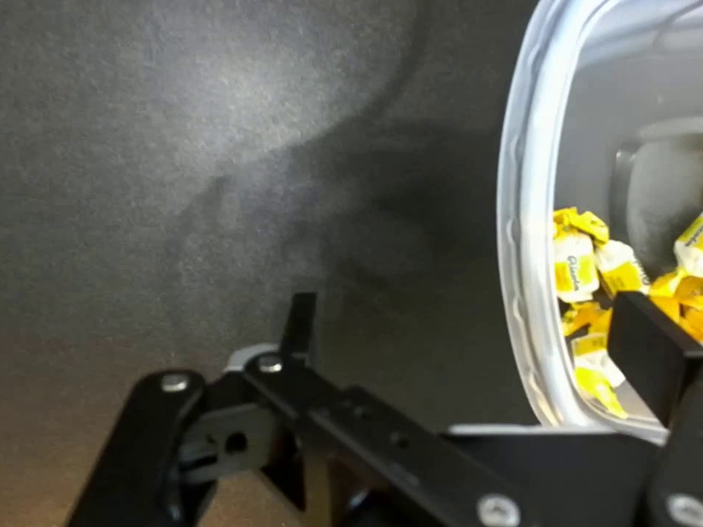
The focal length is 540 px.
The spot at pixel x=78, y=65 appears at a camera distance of 0.203 metres.
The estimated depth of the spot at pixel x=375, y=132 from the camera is 0.207 metres.
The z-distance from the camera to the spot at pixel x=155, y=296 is 0.219 metres.
